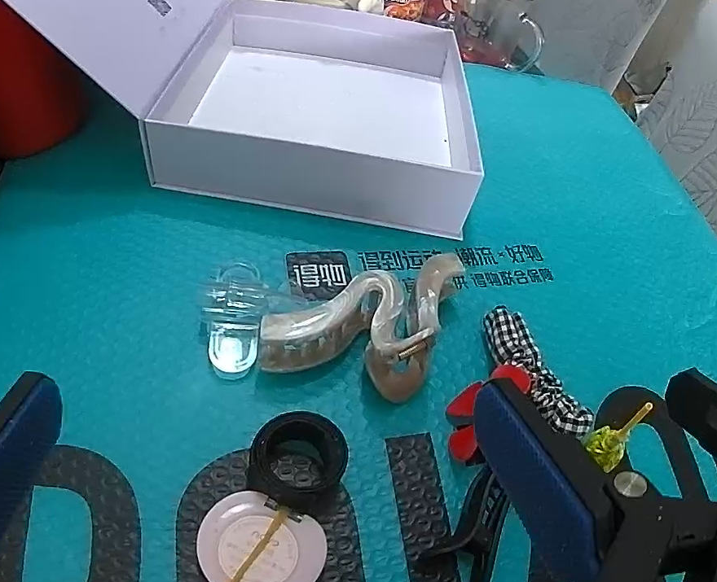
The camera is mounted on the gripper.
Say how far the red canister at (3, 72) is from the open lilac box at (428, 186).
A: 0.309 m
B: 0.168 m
A
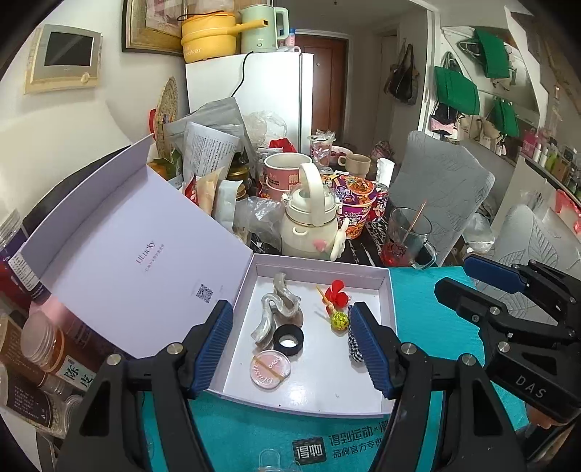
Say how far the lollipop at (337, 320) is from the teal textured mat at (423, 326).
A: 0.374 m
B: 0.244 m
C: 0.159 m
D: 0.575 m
C
